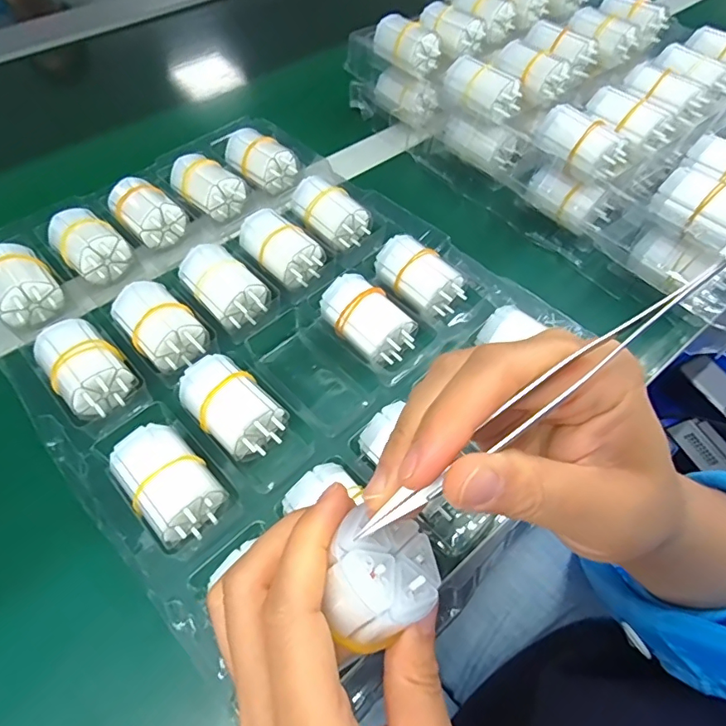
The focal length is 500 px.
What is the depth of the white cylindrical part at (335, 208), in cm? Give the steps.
Edge pixels: (295, 189), (360, 245)
True size ≈ 6.7 cm
Size in pixels = √((360 − 295)² + (245 − 189)²) = 86 px
Distance from the camera = focal length × true size / size in pixels = 500 × 6.7 / 86 = 39.0 cm
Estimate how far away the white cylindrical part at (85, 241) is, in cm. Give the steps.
Edge pixels: (56, 212), (120, 276)
True size ≈ 6.6 cm
Size in pixels = √((120 − 56)² + (276 − 212)²) = 91 px
Distance from the camera = focal length × true size / size in pixels = 500 × 6.6 / 91 = 36.3 cm
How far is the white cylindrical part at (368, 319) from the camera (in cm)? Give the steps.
Edge pixels: (328, 286), (402, 358)
True size ≈ 6.9 cm
Size in pixels = √((402 − 328)² + (358 − 286)²) = 103 px
Distance from the camera = focal length × true size / size in pixels = 500 × 6.9 / 103 = 33.5 cm
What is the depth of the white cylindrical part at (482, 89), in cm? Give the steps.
Edge pixels: (445, 72), (520, 108)
True size ≈ 7.0 cm
Size in pixels = √((520 − 445)² + (108 − 72)²) = 83 px
Distance from the camera = focal length × true size / size in pixels = 500 × 7.0 / 83 = 42.2 cm
